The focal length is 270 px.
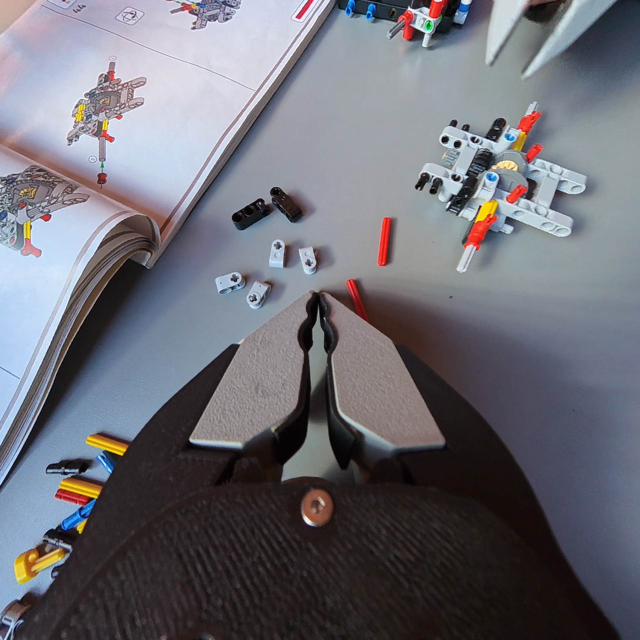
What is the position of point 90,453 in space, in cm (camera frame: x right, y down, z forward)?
(-11.4, 6.7, 13.4)

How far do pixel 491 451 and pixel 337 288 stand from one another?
0.110 m

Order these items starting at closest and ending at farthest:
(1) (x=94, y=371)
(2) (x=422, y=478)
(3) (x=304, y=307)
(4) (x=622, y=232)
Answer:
(2) (x=422, y=478)
(3) (x=304, y=307)
(1) (x=94, y=371)
(4) (x=622, y=232)

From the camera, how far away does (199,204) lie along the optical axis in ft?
0.554

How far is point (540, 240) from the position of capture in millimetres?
165

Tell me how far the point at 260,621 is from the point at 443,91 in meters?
0.274

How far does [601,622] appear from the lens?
0.041 metres

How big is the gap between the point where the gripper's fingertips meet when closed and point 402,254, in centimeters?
5.7

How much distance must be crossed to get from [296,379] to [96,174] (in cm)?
19.1

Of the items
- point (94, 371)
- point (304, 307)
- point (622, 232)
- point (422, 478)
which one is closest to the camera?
point (422, 478)

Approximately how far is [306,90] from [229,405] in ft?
0.725

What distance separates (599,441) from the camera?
0.138 meters

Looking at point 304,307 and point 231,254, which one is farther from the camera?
point 231,254

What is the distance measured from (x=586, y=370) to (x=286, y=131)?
232 millimetres

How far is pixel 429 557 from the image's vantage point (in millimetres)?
44

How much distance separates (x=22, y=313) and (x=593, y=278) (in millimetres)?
302

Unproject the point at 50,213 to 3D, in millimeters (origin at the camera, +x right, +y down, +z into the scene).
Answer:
(-125, -49, 124)

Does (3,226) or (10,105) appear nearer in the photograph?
(3,226)

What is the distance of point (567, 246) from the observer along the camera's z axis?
0.164 m

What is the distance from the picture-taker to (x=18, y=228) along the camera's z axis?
0.123 meters

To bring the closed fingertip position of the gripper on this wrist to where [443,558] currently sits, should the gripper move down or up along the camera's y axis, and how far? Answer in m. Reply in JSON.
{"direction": "down", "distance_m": 0.054}

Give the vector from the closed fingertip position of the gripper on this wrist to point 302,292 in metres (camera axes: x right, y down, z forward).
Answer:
(-0.010, -0.001, 0.004)

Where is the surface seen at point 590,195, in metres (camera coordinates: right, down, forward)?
(0.174, -0.080, 0.173)

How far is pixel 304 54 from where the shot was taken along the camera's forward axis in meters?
0.199

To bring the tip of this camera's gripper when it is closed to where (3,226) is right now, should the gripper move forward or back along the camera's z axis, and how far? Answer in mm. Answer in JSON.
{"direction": "back", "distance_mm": 29}

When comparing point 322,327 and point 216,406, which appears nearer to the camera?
point 216,406

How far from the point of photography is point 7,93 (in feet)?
0.587
